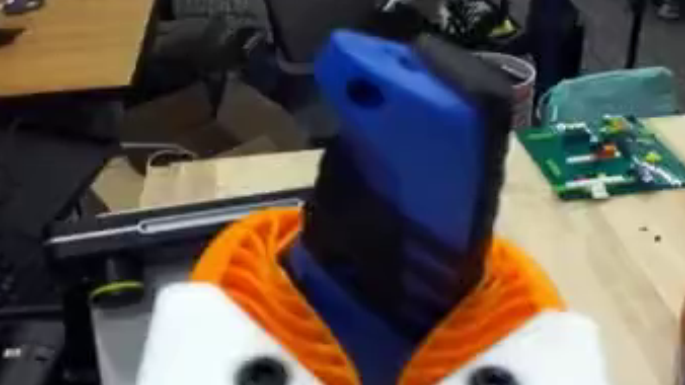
what is distance between the surface at [491, 7] and the surface at [440, 11]
0.21 m
what is distance between the surface at [606, 63] and the surface at [106, 159]
2.86 m
what is distance between the surface at [33, 39] and the surface at [446, 13]
1.64 m
For this image, determine the depth of the surface at [491, 7].
2.86 m
In this picture, how far from the camera is the surface at [120, 240]?
0.27 m
Is it the case that the surface at [106, 159] is closer to the camera than the surface at [33, 39]?
yes
